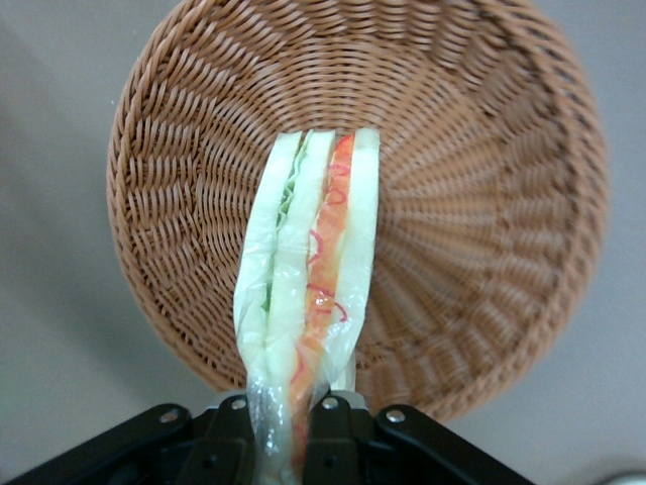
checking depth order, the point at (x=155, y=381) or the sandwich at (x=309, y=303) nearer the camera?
The sandwich at (x=309, y=303), by the look of it.

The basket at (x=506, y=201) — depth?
249 millimeters from the camera.

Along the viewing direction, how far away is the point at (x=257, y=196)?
Close to 161 millimeters.

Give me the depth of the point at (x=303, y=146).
Estimated at 175 millimeters.

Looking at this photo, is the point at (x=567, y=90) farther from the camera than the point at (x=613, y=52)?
no

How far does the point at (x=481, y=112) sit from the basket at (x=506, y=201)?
Roughly 58 millimeters in a straight line.

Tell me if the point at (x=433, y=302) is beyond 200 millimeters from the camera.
yes

